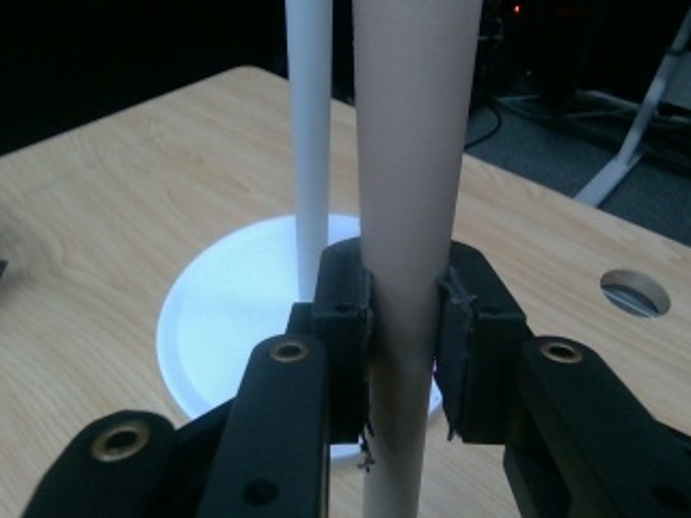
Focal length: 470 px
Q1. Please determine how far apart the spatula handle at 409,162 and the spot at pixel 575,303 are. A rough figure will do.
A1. 324 millimetres

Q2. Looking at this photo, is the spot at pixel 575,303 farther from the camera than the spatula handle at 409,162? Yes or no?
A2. yes

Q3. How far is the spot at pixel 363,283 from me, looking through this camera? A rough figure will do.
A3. 85 millimetres

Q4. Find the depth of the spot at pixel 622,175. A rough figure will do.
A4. 1446 millimetres

